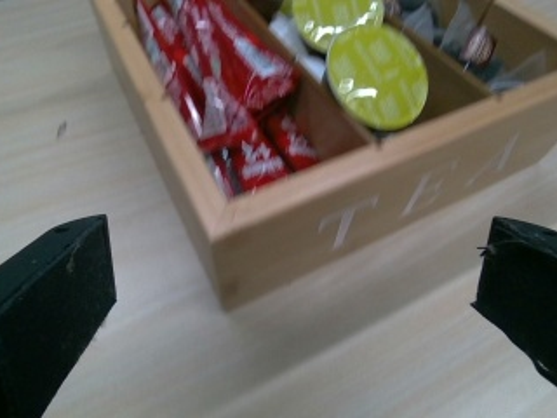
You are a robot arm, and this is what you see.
- farther object (the spot at column 336, row 281 | the spot at column 342, row 194): the spot at column 336, row 281
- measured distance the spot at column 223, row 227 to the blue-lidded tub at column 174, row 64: not found
- depth to the red sachets at column 223, row 79: 0.17 m
- box pixel: column 241, row 235
